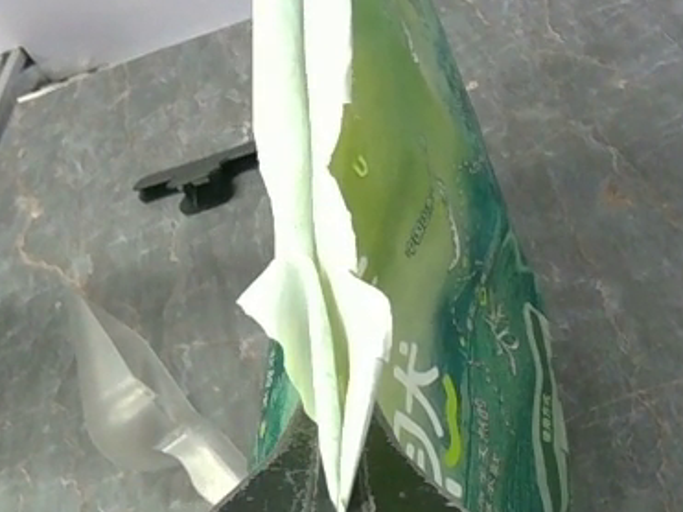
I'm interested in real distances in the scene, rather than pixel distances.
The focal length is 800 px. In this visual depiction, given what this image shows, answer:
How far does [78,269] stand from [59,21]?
1.020ft

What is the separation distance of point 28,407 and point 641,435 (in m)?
0.326

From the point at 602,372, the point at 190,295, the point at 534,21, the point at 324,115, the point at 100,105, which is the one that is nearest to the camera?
the point at 324,115

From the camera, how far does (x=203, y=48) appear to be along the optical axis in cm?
61.4

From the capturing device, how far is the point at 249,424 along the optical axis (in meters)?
0.381

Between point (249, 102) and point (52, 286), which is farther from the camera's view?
point (249, 102)

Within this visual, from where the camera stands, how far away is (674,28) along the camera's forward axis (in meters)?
0.441

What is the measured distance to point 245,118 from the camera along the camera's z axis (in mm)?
539

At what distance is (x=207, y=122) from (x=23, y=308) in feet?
0.566

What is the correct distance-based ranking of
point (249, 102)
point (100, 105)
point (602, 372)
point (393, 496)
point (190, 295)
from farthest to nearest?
1. point (100, 105)
2. point (249, 102)
3. point (190, 295)
4. point (602, 372)
5. point (393, 496)

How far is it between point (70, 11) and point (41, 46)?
0.168ft

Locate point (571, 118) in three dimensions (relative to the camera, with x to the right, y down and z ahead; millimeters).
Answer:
(123, -73, 429)

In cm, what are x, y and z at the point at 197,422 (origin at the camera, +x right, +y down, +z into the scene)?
(-6.5, 7.6, 35.6)

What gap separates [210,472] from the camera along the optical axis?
33.9 centimetres

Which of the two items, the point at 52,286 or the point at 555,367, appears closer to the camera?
the point at 555,367

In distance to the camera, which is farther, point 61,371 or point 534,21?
point 534,21

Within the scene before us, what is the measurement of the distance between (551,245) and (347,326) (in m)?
0.288

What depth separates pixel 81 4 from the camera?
2.297 feet

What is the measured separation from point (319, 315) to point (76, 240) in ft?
1.470

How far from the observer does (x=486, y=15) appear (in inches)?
20.11

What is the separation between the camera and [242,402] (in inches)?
15.42

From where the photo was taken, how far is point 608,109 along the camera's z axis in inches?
16.64

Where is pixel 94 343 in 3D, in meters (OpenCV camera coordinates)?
(-0.115, 0.041, 0.369)
